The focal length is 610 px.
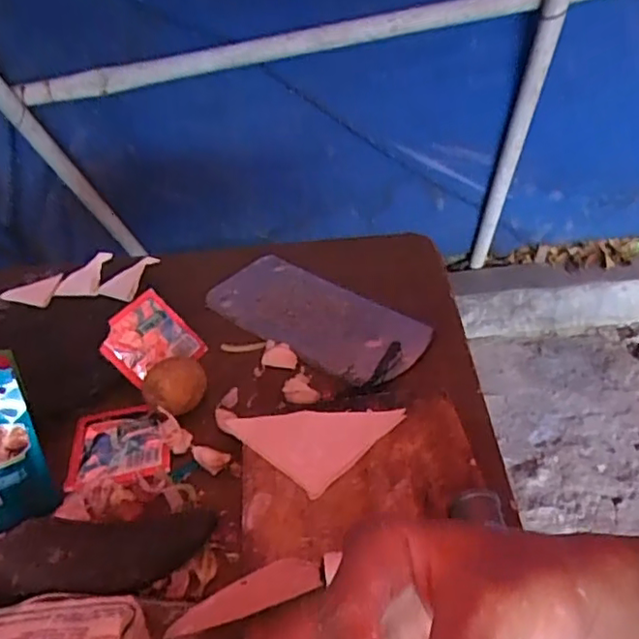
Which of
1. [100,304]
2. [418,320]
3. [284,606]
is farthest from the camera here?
[100,304]

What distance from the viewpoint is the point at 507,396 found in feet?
5.173

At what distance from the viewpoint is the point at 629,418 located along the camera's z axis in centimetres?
147.7

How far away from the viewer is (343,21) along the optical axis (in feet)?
3.657

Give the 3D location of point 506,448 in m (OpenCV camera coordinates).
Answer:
(0.441, 0.304, 1.439)

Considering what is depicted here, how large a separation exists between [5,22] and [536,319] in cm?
143.3

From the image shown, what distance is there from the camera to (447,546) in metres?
0.208

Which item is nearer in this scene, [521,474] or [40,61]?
[40,61]

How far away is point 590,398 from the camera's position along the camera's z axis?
1570mm

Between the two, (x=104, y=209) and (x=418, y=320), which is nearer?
(x=418, y=320)

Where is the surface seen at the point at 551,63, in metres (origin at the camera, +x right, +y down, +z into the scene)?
(0.460, -0.508, 1.213)

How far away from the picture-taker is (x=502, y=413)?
1.533 m

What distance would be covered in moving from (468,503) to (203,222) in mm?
1298

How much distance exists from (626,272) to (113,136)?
4.493 ft

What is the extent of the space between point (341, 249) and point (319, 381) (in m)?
0.231

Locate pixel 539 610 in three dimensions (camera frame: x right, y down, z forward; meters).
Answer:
(0.067, 0.089, 0.187)

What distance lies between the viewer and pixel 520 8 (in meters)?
1.172

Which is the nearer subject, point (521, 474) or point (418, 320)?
point (418, 320)

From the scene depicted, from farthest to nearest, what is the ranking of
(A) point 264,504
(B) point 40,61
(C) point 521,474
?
(C) point 521,474 > (B) point 40,61 > (A) point 264,504

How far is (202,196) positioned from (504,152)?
723mm

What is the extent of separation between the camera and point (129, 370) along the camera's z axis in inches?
20.89

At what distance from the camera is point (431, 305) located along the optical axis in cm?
60.6

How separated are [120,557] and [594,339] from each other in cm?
165.0
